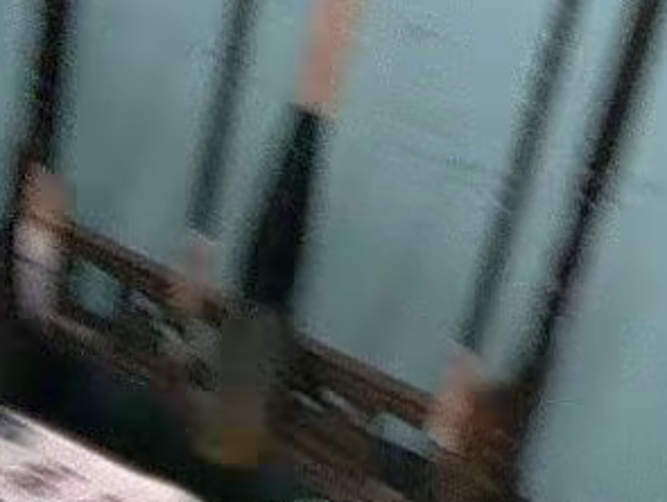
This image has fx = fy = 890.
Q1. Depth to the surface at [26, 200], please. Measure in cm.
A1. 40.5 cm

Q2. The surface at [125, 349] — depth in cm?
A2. 40.8 cm

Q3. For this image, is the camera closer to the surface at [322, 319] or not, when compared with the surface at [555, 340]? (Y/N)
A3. N

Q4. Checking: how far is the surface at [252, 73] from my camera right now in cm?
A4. 49.0 cm

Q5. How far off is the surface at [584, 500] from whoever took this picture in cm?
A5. 44.7 cm

